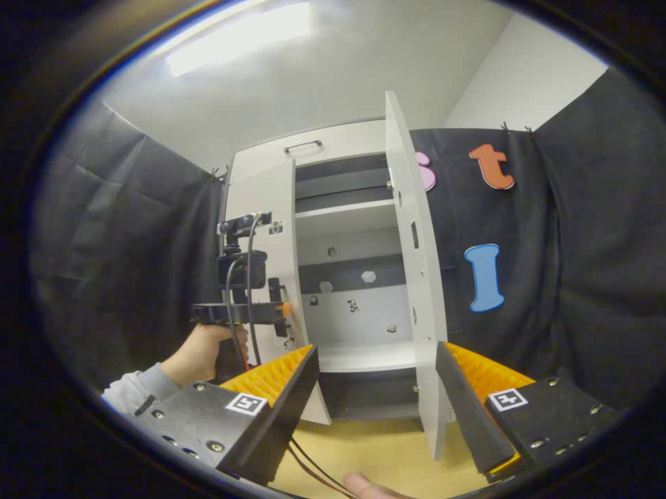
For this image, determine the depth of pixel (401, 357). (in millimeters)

approx. 478 millimeters

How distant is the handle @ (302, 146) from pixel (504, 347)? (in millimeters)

approx. 1172 millimeters

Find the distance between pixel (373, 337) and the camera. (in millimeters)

approx. 791 millimeters

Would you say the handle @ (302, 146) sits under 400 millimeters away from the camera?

nope

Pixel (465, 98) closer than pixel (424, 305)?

nope

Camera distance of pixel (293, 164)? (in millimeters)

approx. 578 millimeters

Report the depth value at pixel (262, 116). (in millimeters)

approx. 1868 millimeters

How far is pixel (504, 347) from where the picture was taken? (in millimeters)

approx. 653 millimeters

